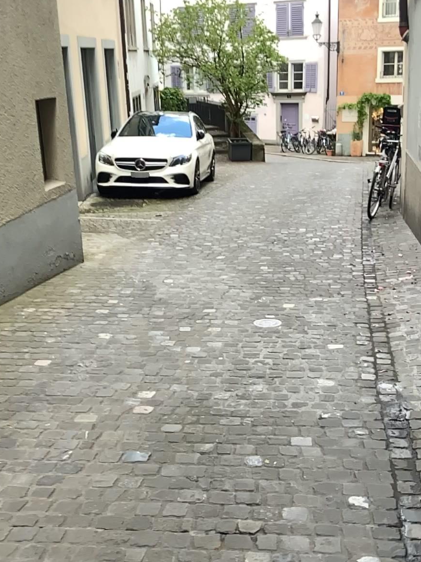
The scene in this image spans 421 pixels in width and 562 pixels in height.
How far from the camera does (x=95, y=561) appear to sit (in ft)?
8.23

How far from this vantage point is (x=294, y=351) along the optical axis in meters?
4.53

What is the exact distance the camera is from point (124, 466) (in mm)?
3165

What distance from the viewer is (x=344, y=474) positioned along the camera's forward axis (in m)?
3.06

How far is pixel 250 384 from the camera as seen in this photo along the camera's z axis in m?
4.04

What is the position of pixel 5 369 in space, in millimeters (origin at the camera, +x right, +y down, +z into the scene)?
(-1152, 498, 4306)

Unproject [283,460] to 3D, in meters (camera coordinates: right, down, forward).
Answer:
(0.31, 0.75, 3.19)

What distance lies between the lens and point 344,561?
247 centimetres

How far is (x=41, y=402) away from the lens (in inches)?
152

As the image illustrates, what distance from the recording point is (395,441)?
3.33 metres

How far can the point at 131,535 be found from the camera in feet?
8.71

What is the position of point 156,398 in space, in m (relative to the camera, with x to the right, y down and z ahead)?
(-0.27, 0.60, 3.87)
